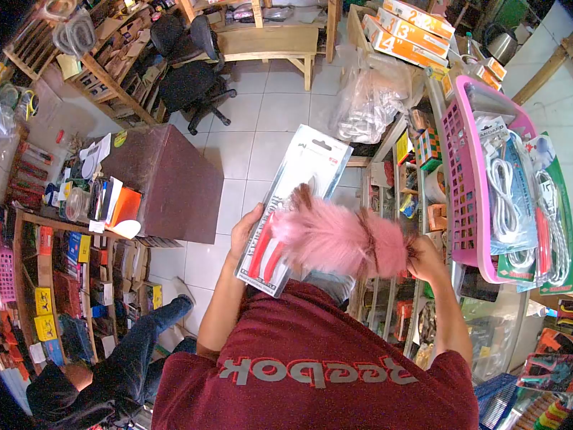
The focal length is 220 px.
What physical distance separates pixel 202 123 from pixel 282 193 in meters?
1.719

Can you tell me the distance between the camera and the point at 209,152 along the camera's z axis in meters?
1.668

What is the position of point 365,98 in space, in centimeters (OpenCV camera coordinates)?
(25.5, -38.6, 61.7)

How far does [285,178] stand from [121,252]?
171.8 cm

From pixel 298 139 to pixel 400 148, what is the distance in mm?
729

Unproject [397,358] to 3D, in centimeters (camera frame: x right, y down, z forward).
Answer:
(15.3, 20.2, 23.0)

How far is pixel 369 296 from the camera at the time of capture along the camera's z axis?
1090 millimetres

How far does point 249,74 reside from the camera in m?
1.777

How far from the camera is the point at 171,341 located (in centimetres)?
141.5

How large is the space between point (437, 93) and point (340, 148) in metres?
0.424

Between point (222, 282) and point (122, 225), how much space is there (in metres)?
0.627

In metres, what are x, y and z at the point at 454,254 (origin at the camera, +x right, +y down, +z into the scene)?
(0.339, 0.080, 0.345)

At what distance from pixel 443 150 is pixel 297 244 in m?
0.429

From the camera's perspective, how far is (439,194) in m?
0.537

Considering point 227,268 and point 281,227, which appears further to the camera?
point 227,268

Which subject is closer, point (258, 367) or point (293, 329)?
point (258, 367)

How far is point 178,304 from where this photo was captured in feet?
4.186

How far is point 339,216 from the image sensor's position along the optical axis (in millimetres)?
287

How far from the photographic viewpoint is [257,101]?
1.750 m

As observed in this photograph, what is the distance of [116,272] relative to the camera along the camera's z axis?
4.361 feet

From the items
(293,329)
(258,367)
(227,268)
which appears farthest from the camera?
(227,268)

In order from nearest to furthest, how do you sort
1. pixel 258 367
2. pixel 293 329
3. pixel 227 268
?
pixel 258 367 → pixel 293 329 → pixel 227 268
